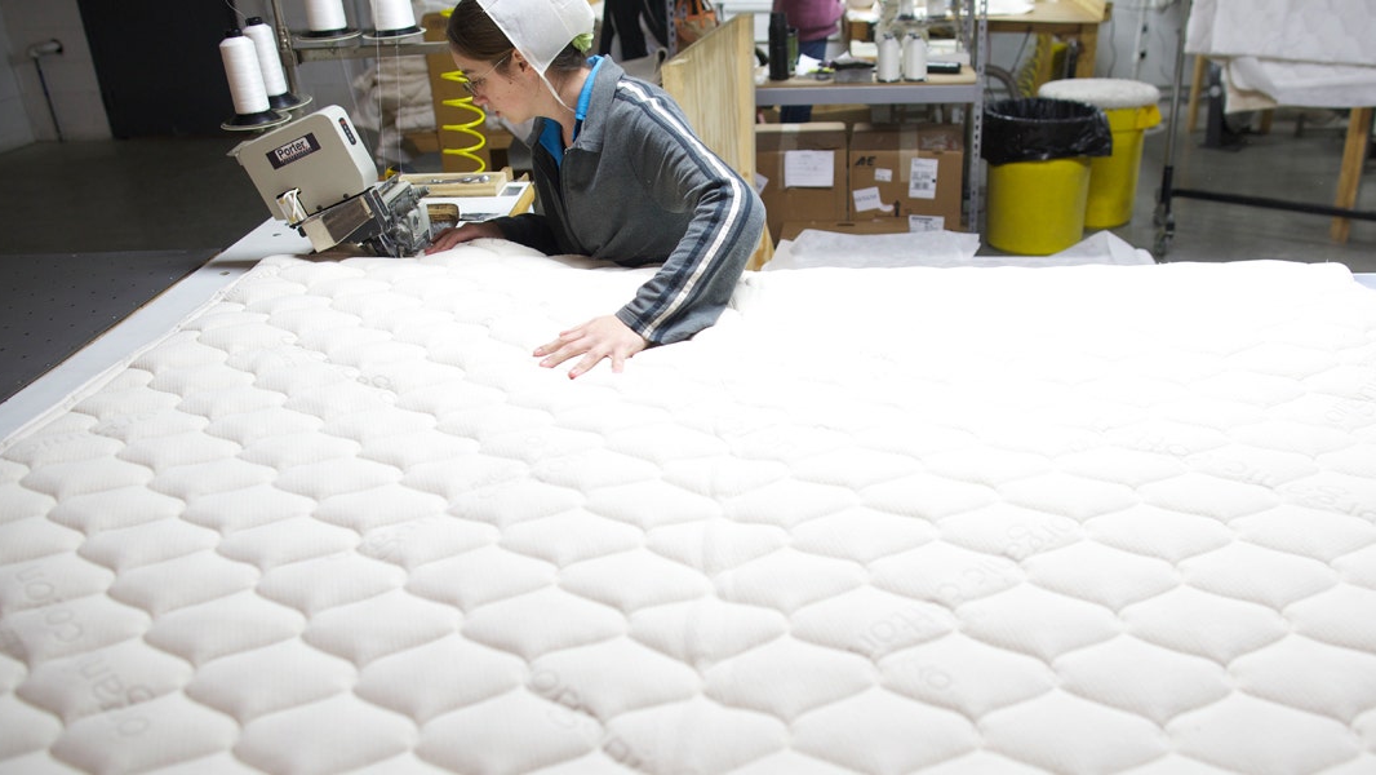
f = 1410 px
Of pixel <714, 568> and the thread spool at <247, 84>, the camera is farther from the thread spool at <247, 84>.
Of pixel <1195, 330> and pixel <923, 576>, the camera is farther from pixel <1195, 330>.
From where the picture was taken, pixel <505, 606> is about 2.42 m away.
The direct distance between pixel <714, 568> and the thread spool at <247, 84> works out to 1.84 m.
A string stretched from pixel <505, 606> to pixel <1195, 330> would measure 1.60 m.
